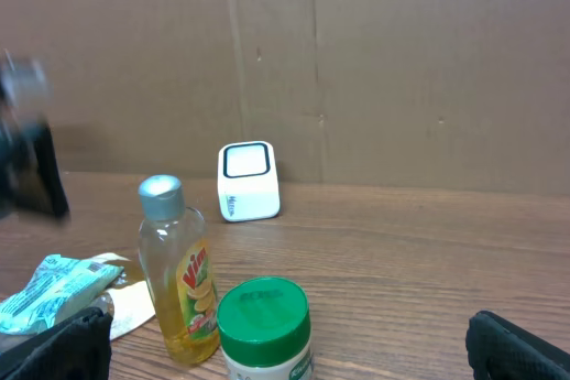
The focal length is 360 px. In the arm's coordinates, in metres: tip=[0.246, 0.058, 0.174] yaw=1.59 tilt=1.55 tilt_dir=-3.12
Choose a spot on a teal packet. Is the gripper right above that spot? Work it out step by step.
Teal packet: at (69, 280)
Where the gripper would land: below the image
Error right in the image ~ -0.237 m
Error up in the image ~ 0.209 m
Image right, in the arm's axes = (cos(yaw), sin(yaw)) = (cos(1.59), sin(1.59)) = (-0.019, 1.000)
Image up, in the arm's axes = (-sin(yaw), cos(yaw)) = (-1.000, -0.019)
Move = error right * image right + error up * image up = -0.237 * (-0.019, 1.000) + 0.209 * (-1.000, -0.019) = (-0.204, -0.241) m
New position = tip + move = (0.246, 0.058) + (-0.204, -0.241) = (0.042, -0.183) m
Length of the move = sqrt((-0.204)**2 + (-0.241)**2) = 0.316 m
Lined up (within 0.02 m)? 0.316 >= 0.02, so no
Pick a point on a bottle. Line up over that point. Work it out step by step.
Bottle: at (174, 259)
Where the gripper would land: below the image
Error right in the image ~ -0.101 m
Error up in the image ~ 0.154 m
Image right, in the arm's axes = (cos(yaw), sin(yaw)) = (cos(1.59), sin(1.59)) = (-0.019, 1.000)
Image up, in the arm's axes = (-sin(yaw), cos(yaw)) = (-1.000, -0.019)
Move = error right * image right + error up * image up = -0.101 * (-0.019, 1.000) + 0.154 * (-1.000, -0.019) = (-0.152, -0.104) m
New position = tip + move = (0.246, 0.058) + (-0.152, -0.104) = (0.094, -0.046) m
Length of the move = sqrt((-0.152)**2 + (-0.104)**2) = 0.184 m
Already lined up (within 0.02 m)? 0.184 >= 0.02, so no
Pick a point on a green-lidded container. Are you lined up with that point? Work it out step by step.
Green-lidded container: at (262, 310)
Where the gripper would land: below the image
Error right in the image ~ -0.032 m
Error up in the image ~ 0.120 m
Image right, in the arm's axes = (cos(yaw), sin(yaw)) = (cos(1.59), sin(1.59)) = (-0.019, 1.000)
Image up, in the arm's axes = (-sin(yaw), cos(yaw)) = (-1.000, -0.019)
Move = error right * image right + error up * image up = -0.032 * (-0.019, 1.000) + 0.120 * (-1.000, -0.019) = (-0.119, -0.034) m
New position = tip + move = (0.246, 0.058) + (-0.119, -0.034) = (0.127, 0.024) m
Length of the move = sqrt((-0.119)**2 + (-0.034)**2) = 0.124 m
Lined up (within 0.02 m)? 0.124 >= 0.02, so no
